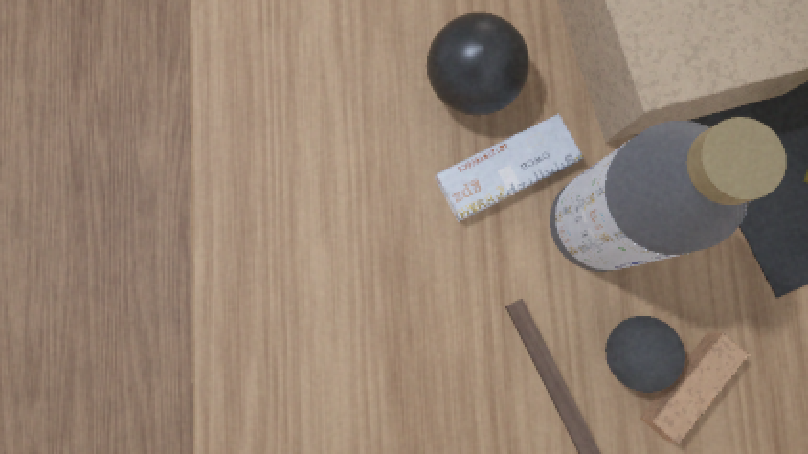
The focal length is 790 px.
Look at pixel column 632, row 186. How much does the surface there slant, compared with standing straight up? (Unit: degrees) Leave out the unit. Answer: 23
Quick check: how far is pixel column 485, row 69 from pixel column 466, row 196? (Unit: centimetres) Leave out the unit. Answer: 7.3
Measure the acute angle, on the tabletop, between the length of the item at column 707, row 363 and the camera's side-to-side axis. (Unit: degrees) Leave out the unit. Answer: 49
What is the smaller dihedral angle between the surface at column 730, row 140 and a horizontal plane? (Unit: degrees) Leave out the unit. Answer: 0
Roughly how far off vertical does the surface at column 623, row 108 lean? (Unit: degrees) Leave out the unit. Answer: 0
